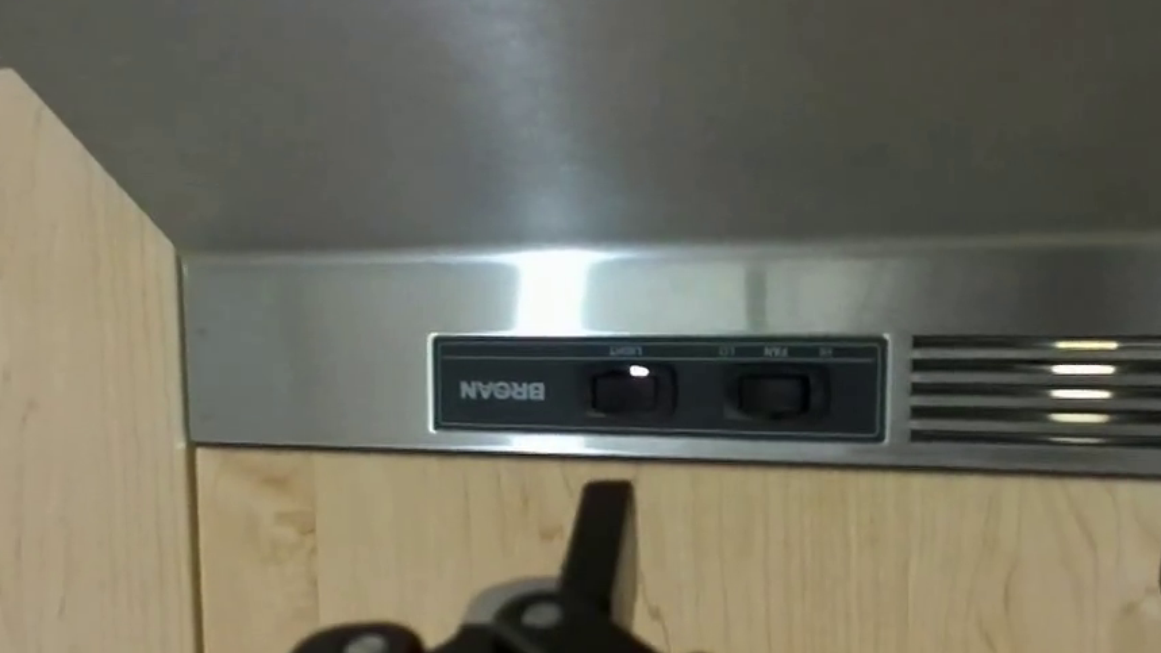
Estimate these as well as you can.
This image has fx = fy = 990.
Input: what depth is the dark control panel at
Answer in cm. Spell it out.
Output: Thirty centimetres.
Input: whats closer to the camera the steel range hood or the small light switch near (625, 395)
Output: The steel range hood.
Input: Looking at the dark control panel, how wide is it, in cm? Spell it out.
Output: Three centimetres.
Input: The dark control panel, length end to end, in cm? Spell it out.
Output: Fifteen centimetres.
Input: Determine the distance from the fan switch near (775, 398) to the small light switch near (625, 395). Answer in cm. Spell it out.
Output: Five centimetres.
